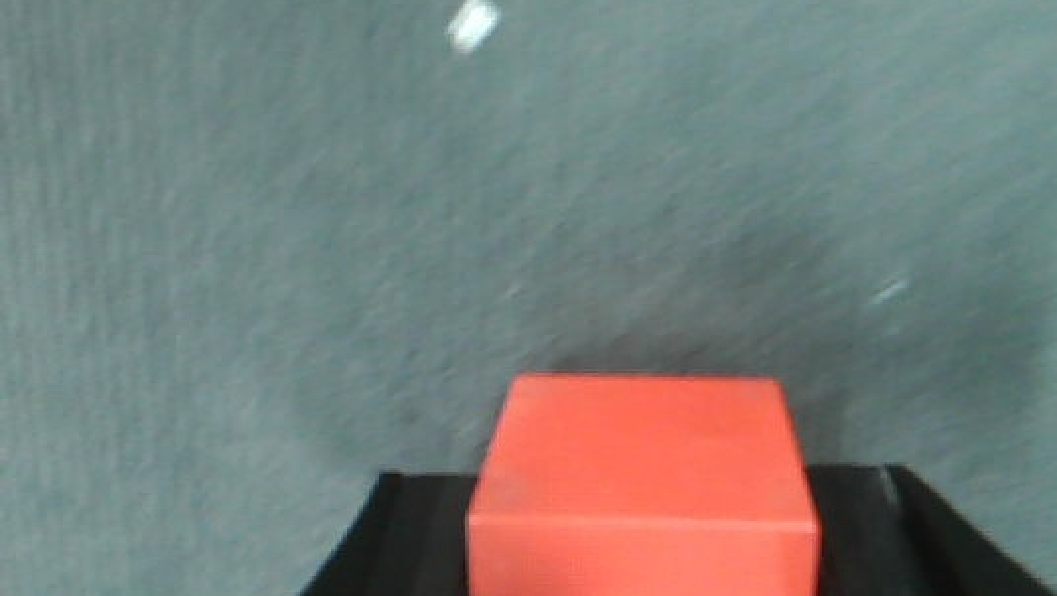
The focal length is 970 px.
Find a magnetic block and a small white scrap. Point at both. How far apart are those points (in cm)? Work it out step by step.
Magnetic block: at (645, 525), depth ≈ 9.3 cm
Small white scrap: at (470, 26), depth ≈ 11.2 cm
Gap in the image plane ≈ 5.6 cm
Depth gap = 11.2 − 9.3 = 1.9 cm
Distance = √(gap in the image plane² + depth gap²) = √(5.6² + 1.9²) = 5.9 cm
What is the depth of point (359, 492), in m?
0.128
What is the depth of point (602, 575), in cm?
9.4
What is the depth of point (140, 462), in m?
0.129
